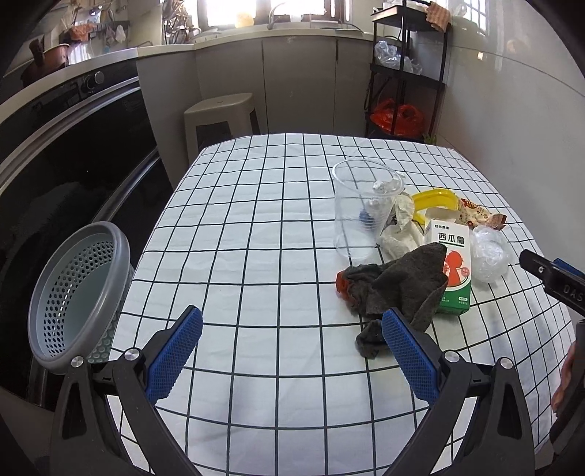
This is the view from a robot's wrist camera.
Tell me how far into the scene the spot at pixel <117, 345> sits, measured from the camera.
~17.4 centimeters
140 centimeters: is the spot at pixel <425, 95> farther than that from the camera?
No
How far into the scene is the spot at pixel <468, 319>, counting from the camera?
~18.2 centimeters
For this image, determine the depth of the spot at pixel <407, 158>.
~41.8 centimeters
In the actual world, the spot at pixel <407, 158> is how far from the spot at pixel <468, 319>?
~36.4 centimeters
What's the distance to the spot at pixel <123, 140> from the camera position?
~47.9 centimeters
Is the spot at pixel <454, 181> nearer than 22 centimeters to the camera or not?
No
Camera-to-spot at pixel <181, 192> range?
~35.2 centimeters
